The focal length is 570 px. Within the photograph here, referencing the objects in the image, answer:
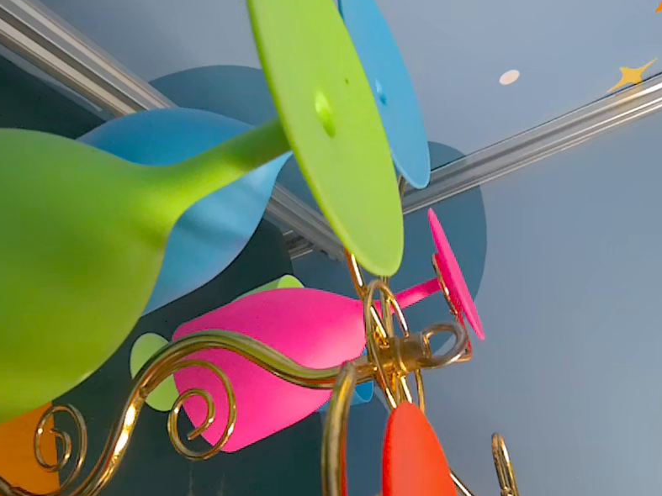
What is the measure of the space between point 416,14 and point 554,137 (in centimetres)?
34.0

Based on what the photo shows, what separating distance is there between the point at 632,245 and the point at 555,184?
13.4 centimetres

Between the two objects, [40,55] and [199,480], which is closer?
[40,55]

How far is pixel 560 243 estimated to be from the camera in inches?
31.90

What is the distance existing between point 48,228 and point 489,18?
1.899 feet

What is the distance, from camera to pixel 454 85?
28.27 inches

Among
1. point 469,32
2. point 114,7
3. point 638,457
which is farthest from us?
point 638,457

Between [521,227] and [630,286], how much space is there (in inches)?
6.69

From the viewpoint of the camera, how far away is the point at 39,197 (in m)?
0.142

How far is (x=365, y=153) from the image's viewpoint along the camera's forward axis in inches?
5.60

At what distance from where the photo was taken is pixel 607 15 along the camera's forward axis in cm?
65.8

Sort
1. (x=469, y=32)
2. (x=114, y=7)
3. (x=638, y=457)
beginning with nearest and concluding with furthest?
(x=114, y=7)
(x=469, y=32)
(x=638, y=457)

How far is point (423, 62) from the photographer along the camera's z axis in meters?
0.668

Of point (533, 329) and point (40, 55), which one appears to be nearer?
point (40, 55)

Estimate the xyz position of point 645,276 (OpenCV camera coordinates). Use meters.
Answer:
(0.430, 0.041, 0.753)

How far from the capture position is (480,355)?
819mm

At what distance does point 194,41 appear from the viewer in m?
0.576

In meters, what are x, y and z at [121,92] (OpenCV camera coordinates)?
(-0.184, -0.122, 0.536)

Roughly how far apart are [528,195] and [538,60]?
202 millimetres

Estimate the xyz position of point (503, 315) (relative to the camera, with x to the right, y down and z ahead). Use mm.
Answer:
(257, 100, 820)

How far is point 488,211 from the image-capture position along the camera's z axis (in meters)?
0.866

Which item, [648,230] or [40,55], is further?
[648,230]

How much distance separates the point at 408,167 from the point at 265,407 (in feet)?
0.498
